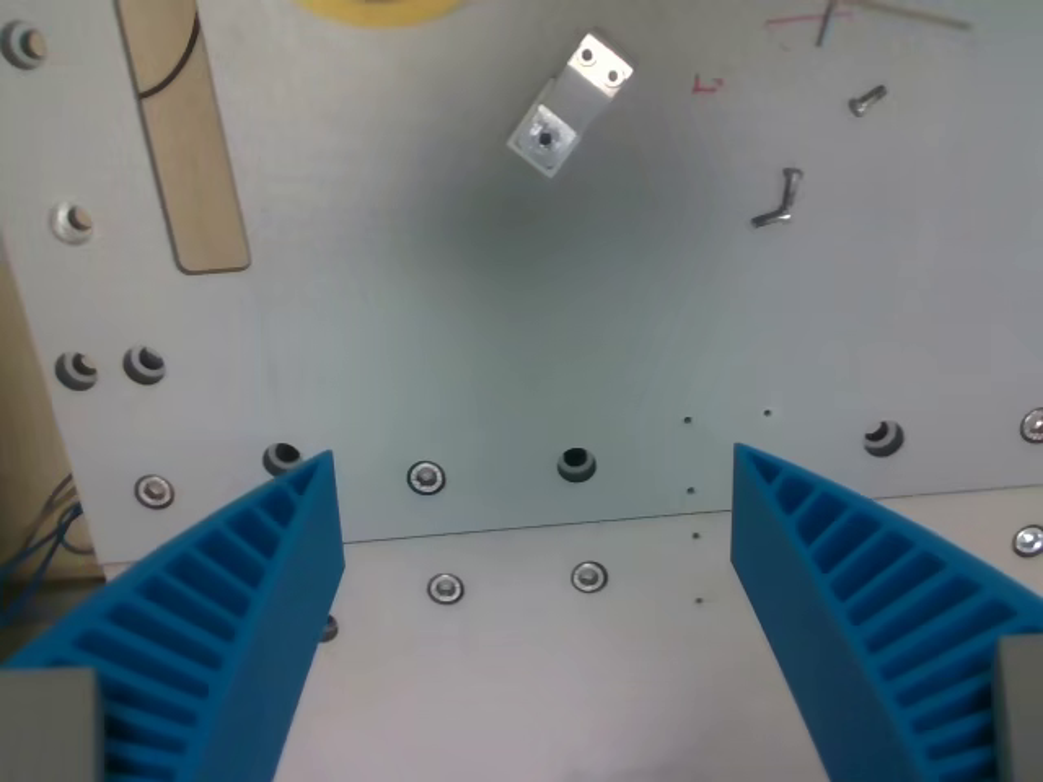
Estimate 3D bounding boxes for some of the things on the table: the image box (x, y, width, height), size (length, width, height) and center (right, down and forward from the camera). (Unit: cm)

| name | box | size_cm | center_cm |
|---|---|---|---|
| silver metal bracket | [507, 34, 127, 144] | [5.0, 2.2, 2.9] | [1.8, -10.9, 37.9] |

